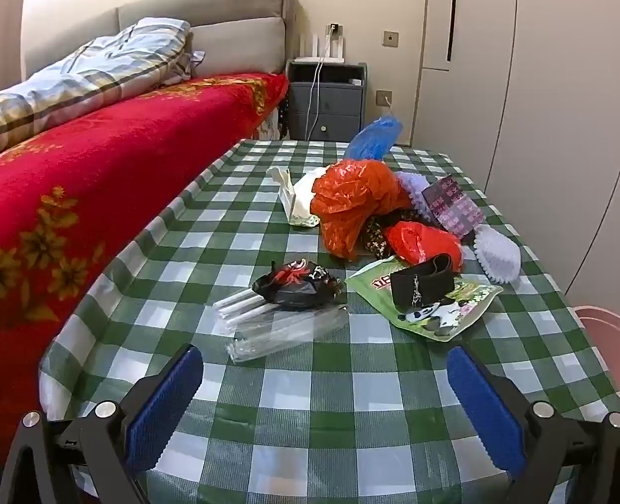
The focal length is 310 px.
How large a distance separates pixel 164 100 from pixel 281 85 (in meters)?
0.666

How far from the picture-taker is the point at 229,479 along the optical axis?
132mm

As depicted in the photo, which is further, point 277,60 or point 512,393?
point 277,60

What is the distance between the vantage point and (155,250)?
310mm

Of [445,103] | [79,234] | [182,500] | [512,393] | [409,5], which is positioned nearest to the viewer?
[512,393]

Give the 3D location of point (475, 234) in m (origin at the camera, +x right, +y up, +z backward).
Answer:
(0.193, 0.021, -0.321)

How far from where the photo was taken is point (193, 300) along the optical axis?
0.251 meters

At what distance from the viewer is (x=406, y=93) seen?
1437 mm

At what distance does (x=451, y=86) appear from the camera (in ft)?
3.188

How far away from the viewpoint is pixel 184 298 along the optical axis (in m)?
0.253

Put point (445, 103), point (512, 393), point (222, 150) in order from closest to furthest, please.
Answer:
point (512, 393) → point (222, 150) → point (445, 103)

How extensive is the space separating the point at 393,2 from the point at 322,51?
48.4cm

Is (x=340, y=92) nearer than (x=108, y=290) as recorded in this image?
No

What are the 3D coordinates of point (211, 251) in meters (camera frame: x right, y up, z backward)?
(-0.104, 0.001, -0.312)

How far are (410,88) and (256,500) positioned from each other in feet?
5.706

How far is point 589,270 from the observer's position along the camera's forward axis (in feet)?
1.220

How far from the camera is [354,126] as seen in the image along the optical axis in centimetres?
123.9

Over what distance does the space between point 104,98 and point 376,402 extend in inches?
33.09

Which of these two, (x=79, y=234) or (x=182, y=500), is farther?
(x=79, y=234)

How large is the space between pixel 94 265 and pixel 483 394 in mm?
300

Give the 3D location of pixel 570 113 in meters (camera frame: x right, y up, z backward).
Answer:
(0.504, 0.279, -0.389)

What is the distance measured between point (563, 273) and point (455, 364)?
563 millimetres

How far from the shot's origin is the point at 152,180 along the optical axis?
337mm
